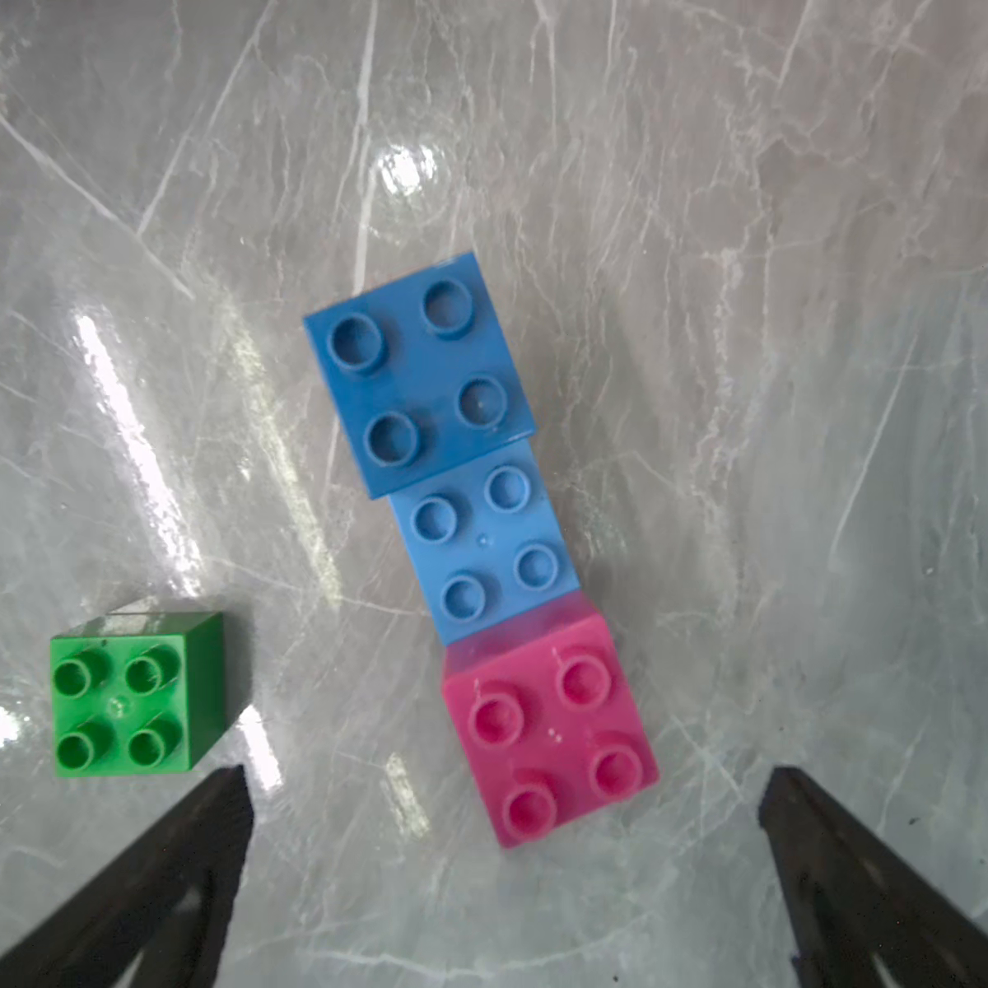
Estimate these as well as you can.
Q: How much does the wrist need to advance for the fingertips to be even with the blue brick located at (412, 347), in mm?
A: About 33 millimetres.
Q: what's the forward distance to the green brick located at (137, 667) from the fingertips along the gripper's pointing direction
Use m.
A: About 0.036 metres.
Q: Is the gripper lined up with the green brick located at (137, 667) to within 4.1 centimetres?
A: No.
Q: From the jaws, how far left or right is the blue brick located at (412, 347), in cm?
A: Left 1.7 centimetres.
